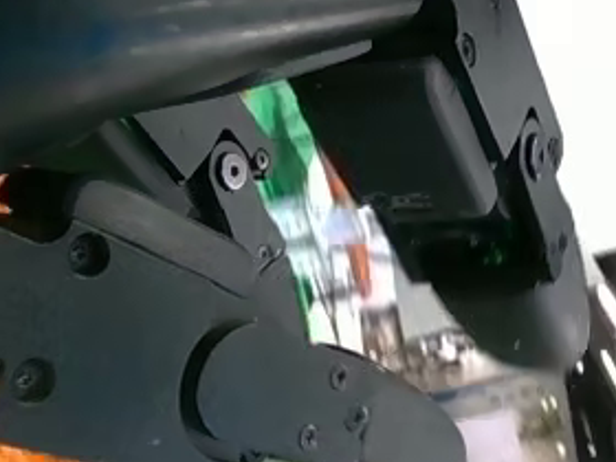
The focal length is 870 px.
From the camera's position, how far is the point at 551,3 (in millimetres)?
2154

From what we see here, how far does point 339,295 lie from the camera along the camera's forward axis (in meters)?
1.265

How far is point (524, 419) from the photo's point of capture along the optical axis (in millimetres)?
5835

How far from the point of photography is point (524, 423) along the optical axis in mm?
5837

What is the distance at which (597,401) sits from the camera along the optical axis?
5.889 metres
